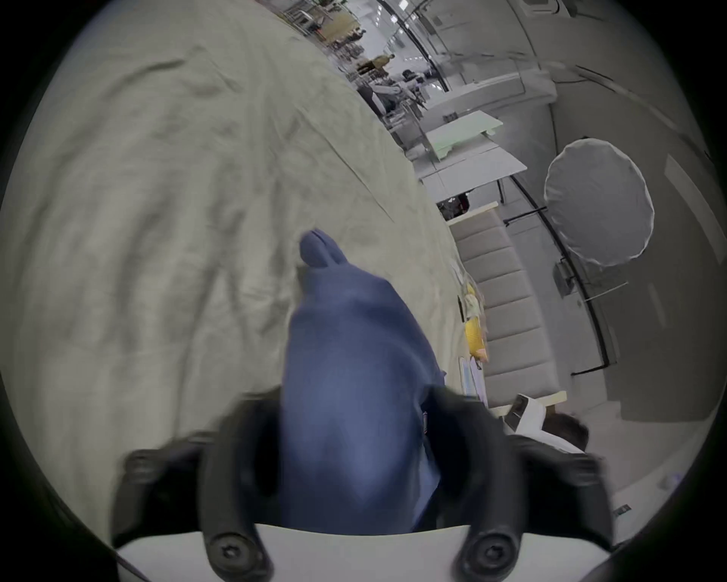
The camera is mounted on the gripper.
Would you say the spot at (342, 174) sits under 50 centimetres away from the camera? yep
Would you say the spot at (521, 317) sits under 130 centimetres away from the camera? yep
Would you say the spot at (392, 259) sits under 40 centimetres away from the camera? yep
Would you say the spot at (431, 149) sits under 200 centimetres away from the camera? nope
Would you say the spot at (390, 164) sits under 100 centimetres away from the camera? yep
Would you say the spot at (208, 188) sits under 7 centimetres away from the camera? nope
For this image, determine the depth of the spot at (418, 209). 58.1 centimetres
